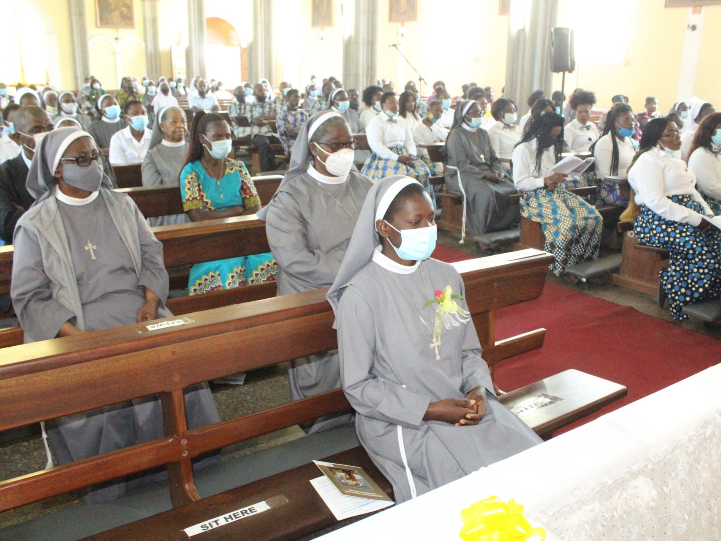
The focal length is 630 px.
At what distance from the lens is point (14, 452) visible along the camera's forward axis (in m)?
2.89

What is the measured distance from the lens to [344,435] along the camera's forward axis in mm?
2351

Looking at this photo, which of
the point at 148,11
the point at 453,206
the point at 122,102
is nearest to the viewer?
the point at 453,206

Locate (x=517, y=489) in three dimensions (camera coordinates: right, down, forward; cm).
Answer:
(26, 36, 104)

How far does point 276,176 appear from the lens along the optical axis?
4541 millimetres

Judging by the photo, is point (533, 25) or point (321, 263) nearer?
point (321, 263)

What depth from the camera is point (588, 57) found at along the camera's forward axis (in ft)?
49.7

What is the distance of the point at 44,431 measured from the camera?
2.22 meters

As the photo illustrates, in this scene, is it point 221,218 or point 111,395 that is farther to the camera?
point 221,218

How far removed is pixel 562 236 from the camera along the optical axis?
5.12 metres

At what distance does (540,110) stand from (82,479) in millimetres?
6095

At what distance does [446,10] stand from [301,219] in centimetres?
1916

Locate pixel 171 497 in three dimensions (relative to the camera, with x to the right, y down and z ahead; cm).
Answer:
(-61, 74, 207)

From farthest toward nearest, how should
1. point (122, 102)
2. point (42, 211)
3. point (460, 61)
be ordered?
point (460, 61)
point (122, 102)
point (42, 211)

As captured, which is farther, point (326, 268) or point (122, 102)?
point (122, 102)

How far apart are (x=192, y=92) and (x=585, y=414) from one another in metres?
16.7

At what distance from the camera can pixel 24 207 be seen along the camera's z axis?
3.77m

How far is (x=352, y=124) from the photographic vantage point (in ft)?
36.1

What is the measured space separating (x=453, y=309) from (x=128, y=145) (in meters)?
5.14

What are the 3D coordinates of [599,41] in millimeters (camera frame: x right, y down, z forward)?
(5664, -5418, 14879)

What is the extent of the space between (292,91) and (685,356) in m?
8.87

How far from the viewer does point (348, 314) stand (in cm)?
193

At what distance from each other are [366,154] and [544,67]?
5157 millimetres
